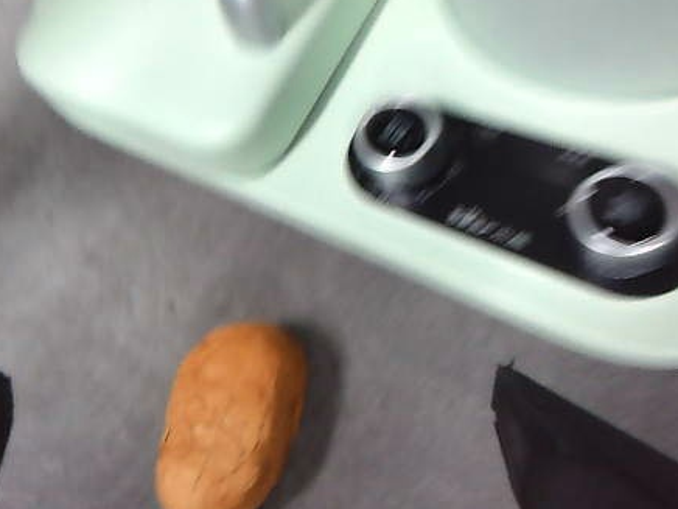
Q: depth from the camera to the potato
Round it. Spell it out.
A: Twenty-nine centimetres.
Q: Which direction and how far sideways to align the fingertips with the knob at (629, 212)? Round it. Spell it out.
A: Twelve centimetres to the right.
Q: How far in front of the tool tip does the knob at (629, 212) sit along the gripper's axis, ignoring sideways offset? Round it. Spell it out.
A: Twelve centimetres.
